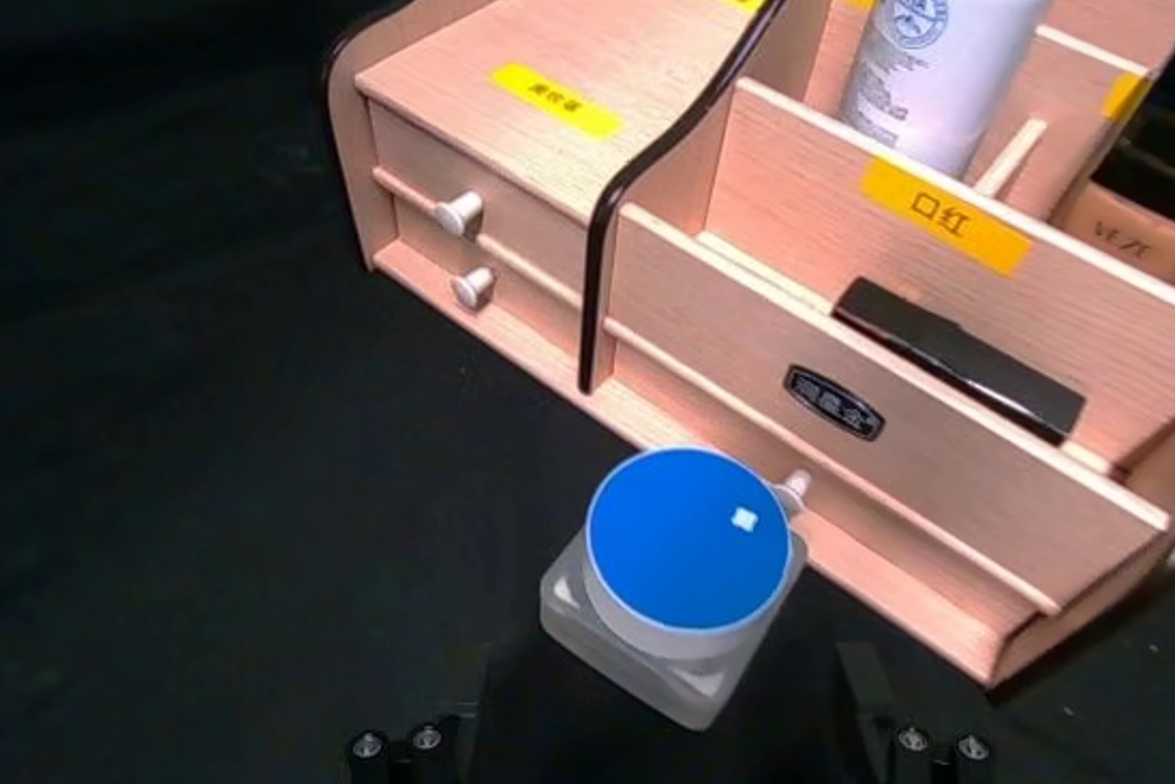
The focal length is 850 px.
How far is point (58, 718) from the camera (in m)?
0.230
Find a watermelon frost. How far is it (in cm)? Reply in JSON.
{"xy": [683, 570], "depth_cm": 21.3}
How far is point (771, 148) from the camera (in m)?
0.262
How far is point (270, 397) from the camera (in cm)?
29.6
